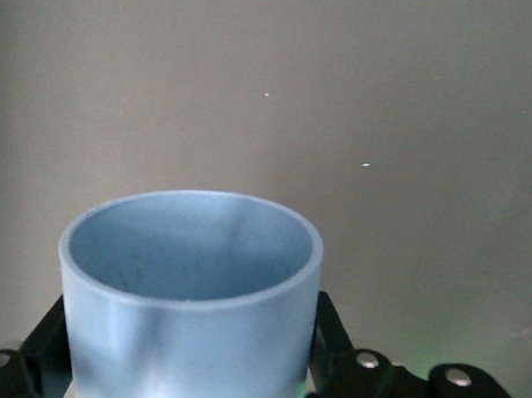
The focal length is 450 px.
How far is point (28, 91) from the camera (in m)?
0.52
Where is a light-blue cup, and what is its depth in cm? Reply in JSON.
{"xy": [191, 287], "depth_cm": 17.9}
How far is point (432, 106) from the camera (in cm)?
53.1
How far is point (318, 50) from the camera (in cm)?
50.0
